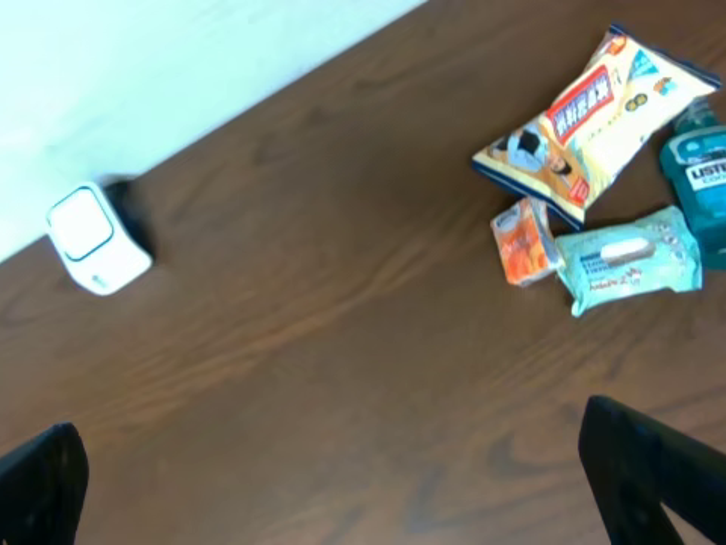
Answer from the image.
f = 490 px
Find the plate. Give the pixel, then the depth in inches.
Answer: Plate not visible.
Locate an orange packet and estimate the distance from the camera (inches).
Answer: 521,244, 19.1 inches
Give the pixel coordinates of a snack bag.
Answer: 589,118
